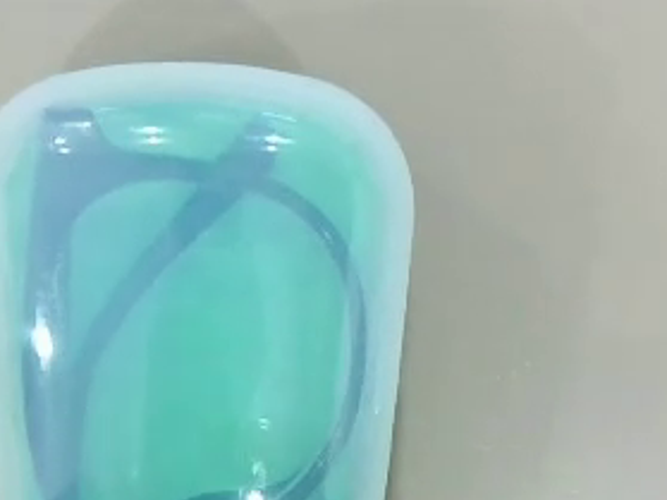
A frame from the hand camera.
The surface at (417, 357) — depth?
Depth: 14.7 cm.
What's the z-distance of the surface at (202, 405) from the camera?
Close to 10.7 cm.
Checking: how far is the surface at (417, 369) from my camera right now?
About 14.7 cm.
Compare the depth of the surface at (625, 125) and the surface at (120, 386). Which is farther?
The surface at (625, 125) is farther.
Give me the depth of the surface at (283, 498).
Maybe 11.0 cm.
